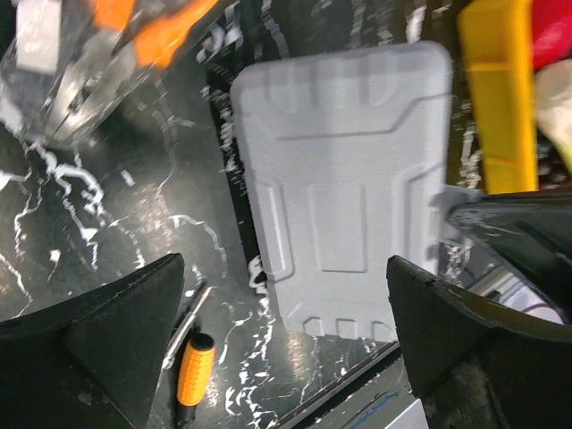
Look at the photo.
Input: is the grey plastic case @ (342, 131) over 0.2m wide
Reply YES or NO.
Output: NO
Input: How far from the camera would you say the orange-handled black-shafted screwdriver @ (195, 371) is?
Output: 0.255m or so.
Input: How far off is the grey plastic case @ (342, 131) from whoever took this picture?
Output: The depth is 0.189m.
